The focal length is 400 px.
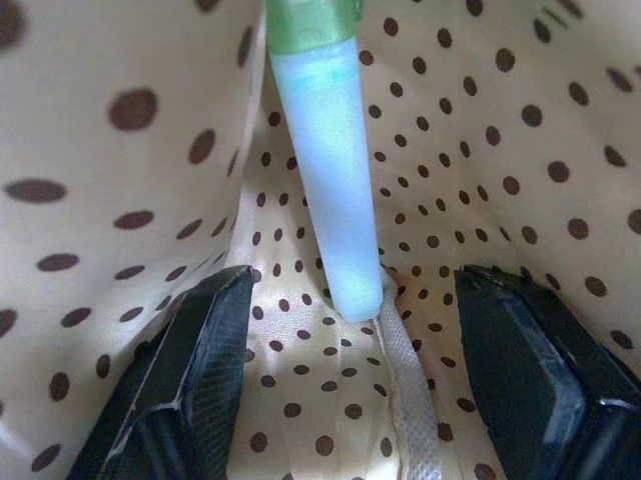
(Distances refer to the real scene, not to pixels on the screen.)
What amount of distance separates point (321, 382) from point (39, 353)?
66 millimetres

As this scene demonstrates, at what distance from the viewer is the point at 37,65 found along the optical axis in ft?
0.13

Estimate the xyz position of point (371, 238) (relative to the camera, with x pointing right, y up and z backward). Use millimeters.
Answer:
(15, 0, -106)

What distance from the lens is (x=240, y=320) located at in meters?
0.09

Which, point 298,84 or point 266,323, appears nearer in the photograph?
point 298,84

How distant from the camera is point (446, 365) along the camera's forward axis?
9.9cm

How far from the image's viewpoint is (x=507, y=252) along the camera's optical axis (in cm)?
8.9

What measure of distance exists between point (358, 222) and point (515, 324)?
0.04 meters

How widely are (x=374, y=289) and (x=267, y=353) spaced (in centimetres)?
3.5

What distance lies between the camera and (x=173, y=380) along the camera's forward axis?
0.06m

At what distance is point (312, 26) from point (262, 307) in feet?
0.27

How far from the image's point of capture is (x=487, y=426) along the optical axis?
0.267 feet

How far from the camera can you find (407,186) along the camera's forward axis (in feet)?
0.38

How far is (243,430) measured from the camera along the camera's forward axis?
0.295ft

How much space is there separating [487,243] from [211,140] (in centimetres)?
6.8

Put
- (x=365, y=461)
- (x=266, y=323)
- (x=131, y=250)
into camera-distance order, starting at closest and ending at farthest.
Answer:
(x=131, y=250) → (x=365, y=461) → (x=266, y=323)

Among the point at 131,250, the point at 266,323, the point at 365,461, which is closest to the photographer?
the point at 131,250

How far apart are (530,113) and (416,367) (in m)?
0.06

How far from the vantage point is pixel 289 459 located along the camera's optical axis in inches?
3.38

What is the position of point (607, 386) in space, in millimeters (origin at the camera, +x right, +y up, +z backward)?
(42, -21, -57)

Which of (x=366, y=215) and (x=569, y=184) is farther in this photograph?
(x=366, y=215)

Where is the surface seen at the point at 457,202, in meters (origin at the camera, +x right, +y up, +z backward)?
(0.036, 0.009, -0.101)

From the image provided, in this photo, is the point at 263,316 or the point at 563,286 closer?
the point at 563,286
